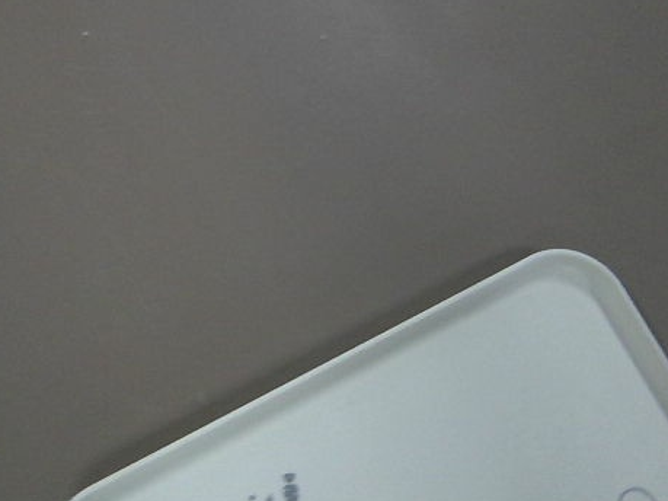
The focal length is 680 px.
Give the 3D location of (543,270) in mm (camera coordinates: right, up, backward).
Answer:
(107, -10, -356)

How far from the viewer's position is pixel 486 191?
1.192 feet

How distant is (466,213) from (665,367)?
0.405 feet

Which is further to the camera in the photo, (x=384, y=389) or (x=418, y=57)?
(x=418, y=57)

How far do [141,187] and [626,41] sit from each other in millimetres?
282

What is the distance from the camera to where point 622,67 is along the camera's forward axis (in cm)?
39.2

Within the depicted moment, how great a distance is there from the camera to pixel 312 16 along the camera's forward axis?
0.369 meters

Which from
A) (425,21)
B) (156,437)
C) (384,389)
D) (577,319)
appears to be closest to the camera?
(156,437)

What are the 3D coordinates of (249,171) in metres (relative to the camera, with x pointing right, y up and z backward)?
(-0.043, 0.041, -0.345)

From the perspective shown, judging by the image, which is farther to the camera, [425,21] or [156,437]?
[425,21]

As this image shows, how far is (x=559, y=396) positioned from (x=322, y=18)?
23.3cm

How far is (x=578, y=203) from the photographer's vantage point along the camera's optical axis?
37.0 cm

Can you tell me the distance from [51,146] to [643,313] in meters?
0.315

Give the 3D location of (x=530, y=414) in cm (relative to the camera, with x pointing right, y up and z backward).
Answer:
(9.6, -8.1, -34.0)

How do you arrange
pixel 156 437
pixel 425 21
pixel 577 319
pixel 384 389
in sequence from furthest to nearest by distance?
1. pixel 425 21
2. pixel 577 319
3. pixel 384 389
4. pixel 156 437

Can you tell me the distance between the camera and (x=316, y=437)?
12.63 inches

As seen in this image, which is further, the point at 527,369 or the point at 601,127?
the point at 601,127

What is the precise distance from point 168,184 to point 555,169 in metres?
0.205

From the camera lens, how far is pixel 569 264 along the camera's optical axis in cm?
35.6

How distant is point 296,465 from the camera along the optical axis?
31.6 centimetres

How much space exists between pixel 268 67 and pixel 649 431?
0.880ft

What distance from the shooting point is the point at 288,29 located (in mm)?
365

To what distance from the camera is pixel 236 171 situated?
1.128 feet
